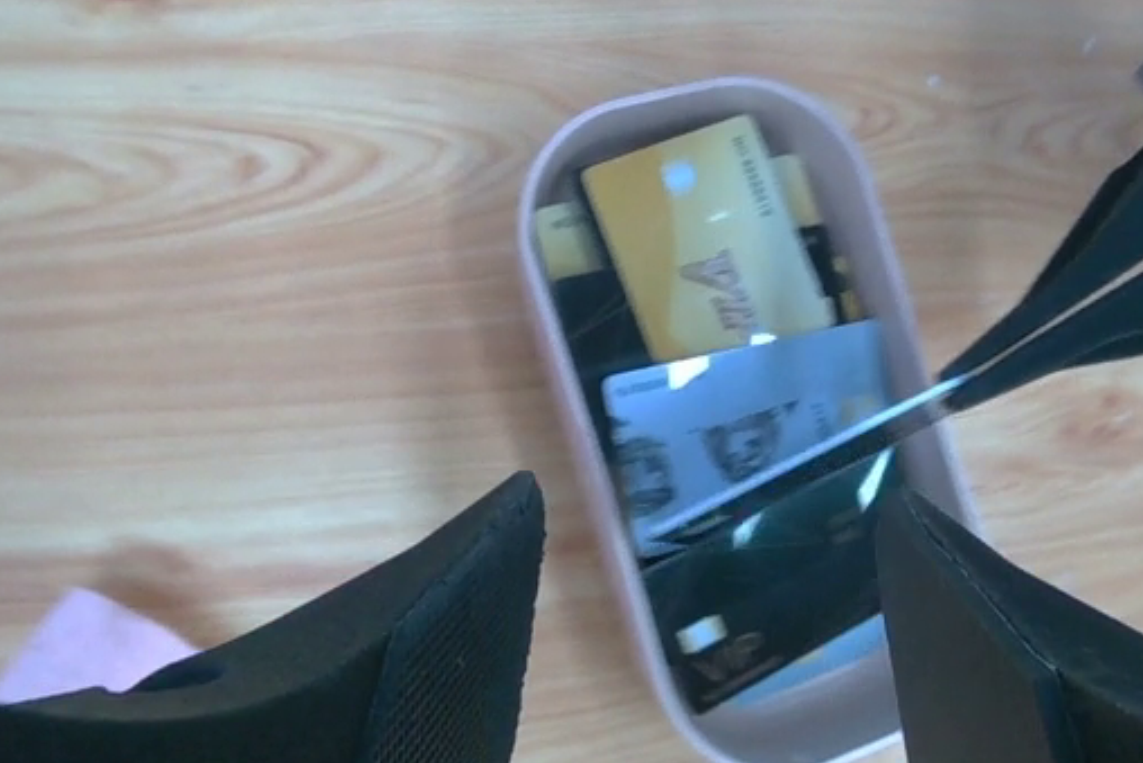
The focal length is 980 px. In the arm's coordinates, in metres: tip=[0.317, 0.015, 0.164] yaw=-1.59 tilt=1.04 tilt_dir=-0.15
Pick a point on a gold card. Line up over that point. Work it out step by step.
Gold card: pixel (687, 199)
Going straight down, the gripper lands at: (620, 502)
Error right in the picture ≈ 0.018 m
Error up in the picture ≈ 0.088 m
Picture right, in the arm's axes = (cos(yaw), sin(yaw)) = (cos(-1.59), sin(-1.59)) = (-0.019, -1.000)
Picture up, in the arm's axes = (-sin(yaw), cos(yaw)) = (1.000, -0.019)
Move = error right × picture right + error up × picture up = 0.018 × (-0.019, -1.000) + 0.088 × (1.000, -0.019) = (0.088, -0.020) m
Target = tip + move = (0.317, 0.015) + (0.088, -0.020) = (0.405, -0.005) m
Length of the move = √(0.088² + (-0.020)²) = 0.090 m
Lined up already (within 0.02 m)? 0.090 ≥ 0.02, so no
